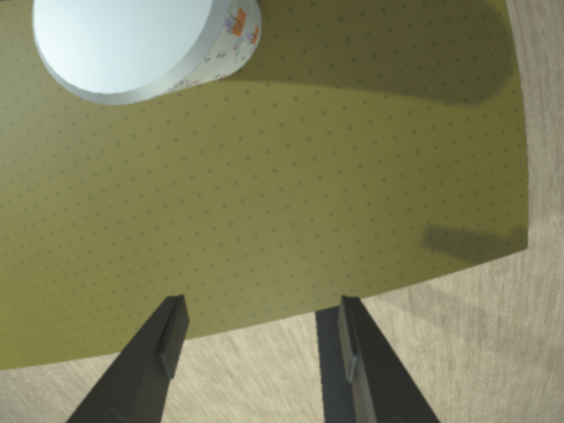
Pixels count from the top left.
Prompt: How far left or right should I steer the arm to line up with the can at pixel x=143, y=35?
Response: Left by 2.9cm.

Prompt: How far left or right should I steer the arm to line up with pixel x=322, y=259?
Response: Right by 3.5cm.

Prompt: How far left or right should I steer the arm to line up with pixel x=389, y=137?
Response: Right by 7.4cm.

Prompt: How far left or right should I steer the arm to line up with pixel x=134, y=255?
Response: Left by 10.5cm.

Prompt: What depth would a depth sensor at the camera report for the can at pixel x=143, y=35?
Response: ~8.2cm.

